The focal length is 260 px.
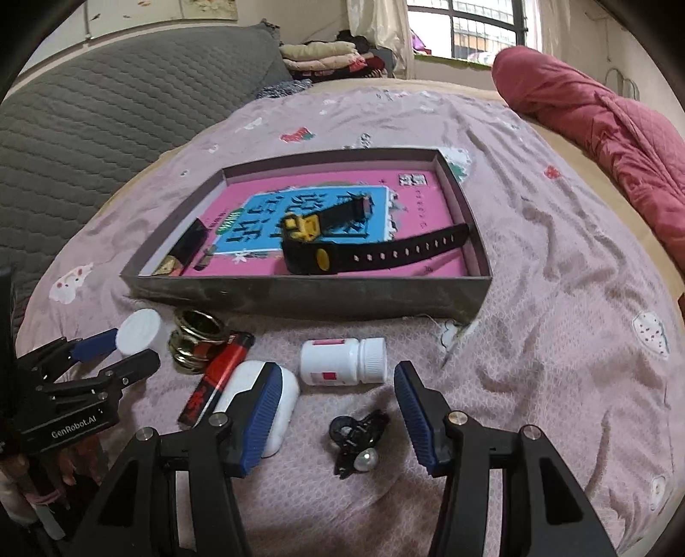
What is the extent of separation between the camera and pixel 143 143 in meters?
0.543

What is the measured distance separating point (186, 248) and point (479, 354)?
0.258 metres

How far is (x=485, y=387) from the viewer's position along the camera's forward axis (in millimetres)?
125

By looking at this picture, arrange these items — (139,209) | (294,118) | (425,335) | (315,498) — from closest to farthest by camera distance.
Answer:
(315,498), (425,335), (139,209), (294,118)

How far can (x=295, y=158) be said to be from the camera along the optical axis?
0.308 meters

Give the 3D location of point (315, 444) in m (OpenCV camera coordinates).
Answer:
(-0.013, 0.078, 0.127)

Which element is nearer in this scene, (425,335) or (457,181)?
(425,335)

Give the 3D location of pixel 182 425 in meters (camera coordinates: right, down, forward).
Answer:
(-0.100, 0.079, 0.130)

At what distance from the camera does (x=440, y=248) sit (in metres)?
0.162

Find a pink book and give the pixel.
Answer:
(428, 266)

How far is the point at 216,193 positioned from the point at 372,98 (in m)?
0.614

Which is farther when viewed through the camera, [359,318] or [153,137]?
[153,137]

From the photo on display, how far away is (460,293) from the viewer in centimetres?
13.6

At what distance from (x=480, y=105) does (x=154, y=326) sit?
94.5 cm

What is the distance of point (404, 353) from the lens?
151mm

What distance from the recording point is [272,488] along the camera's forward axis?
0.356 feet

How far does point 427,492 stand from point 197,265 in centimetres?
25.2

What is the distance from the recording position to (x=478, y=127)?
40.6 centimetres
